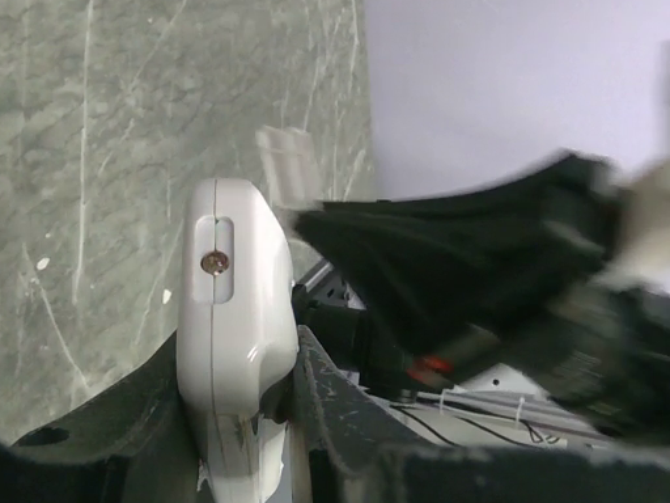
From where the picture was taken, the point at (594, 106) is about 26 inches away.
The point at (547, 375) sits 9 inches from the camera.
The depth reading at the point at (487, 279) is 9 inches.
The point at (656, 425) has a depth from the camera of 9 inches.
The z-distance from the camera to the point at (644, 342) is 9 inches.
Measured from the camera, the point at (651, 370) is 9 inches away.
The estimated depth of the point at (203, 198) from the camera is 4 inches.
